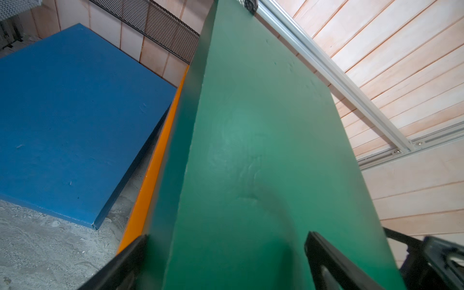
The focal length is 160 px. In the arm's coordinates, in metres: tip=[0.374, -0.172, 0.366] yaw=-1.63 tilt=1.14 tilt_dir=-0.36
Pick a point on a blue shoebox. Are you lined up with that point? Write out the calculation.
Blue shoebox: pixel (75, 120)
Spot straight below the gripper: (228, 239)
Gap right in the picture ≈ -0.168 m
Gap up in the picture ≈ 0.185 m
Picture right, in the arm's axes = (cos(yaw), sin(yaw)) = (cos(-1.63), sin(-1.63)) = (-0.059, -0.998)
Picture up, in the arm's axes = (-sin(yaw), cos(yaw)) = (0.998, -0.059)
Move = gap right × picture right + gap up × picture up = -0.168 × (-0.059, -0.998) + 0.185 × (0.998, -0.059) = (0.195, 0.157) m
Goal = tip + move = (0.374, -0.172) + (0.195, 0.157) = (0.569, -0.015) m
Length of the move = √(0.195² + 0.157²) = 0.250 m
Lined up (within 0.02 m)? 0.250 ≥ 0.02, so no
